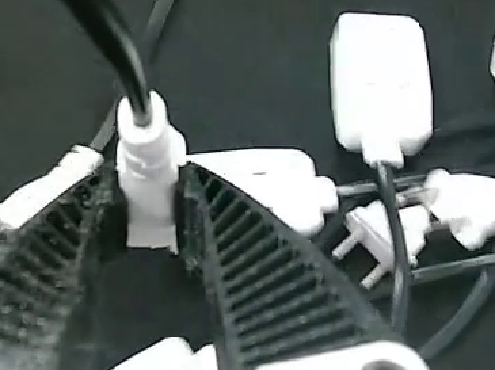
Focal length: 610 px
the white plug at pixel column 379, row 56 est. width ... 3.3 cm
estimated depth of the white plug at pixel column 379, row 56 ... 21.5 cm
